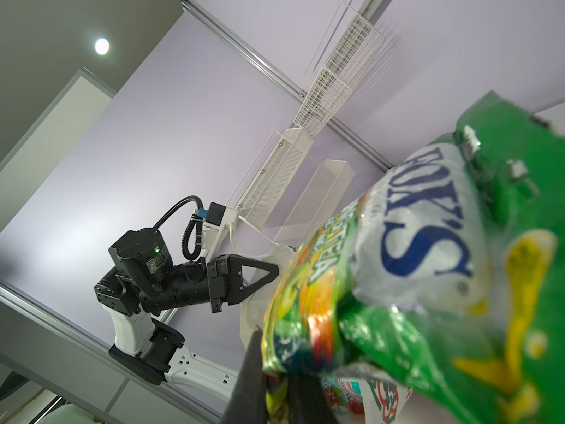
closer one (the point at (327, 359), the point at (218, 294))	The point at (327, 359)
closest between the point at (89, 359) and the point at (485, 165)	The point at (485, 165)
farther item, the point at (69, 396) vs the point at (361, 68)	The point at (69, 396)
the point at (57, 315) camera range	698 millimeters
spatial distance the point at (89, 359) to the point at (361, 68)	1291 millimeters
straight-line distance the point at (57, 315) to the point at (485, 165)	1009 millimeters
